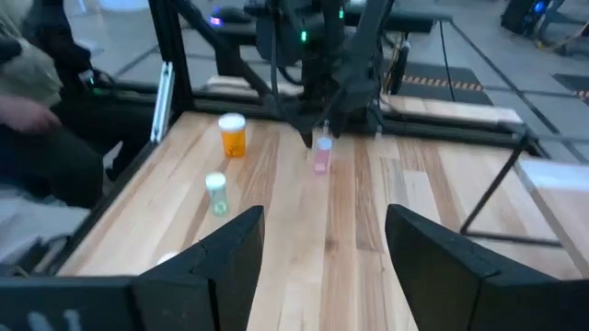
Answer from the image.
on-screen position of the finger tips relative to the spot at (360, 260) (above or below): above
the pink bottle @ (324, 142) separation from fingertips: 386 millimeters
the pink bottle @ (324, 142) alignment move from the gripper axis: right by 30 millimeters, then down by 79 millimeters
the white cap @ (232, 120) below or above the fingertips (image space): above
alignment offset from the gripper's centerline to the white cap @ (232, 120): left by 126 millimeters, then down by 51 millimeters
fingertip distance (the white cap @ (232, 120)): 433 millimeters
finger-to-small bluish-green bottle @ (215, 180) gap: 323 millimeters
